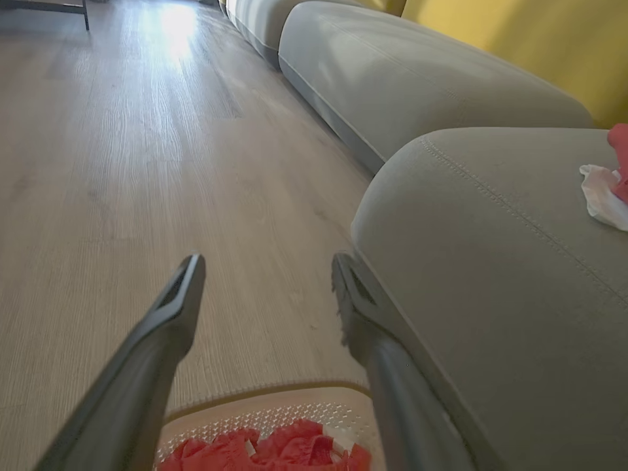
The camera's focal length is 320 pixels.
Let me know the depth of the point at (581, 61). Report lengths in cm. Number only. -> 95.4
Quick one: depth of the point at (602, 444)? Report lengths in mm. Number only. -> 307
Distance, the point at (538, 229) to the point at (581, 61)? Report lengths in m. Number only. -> 0.927
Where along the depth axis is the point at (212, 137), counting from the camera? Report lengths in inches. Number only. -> 39.7
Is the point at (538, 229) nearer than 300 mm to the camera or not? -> no
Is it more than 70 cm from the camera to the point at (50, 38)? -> yes
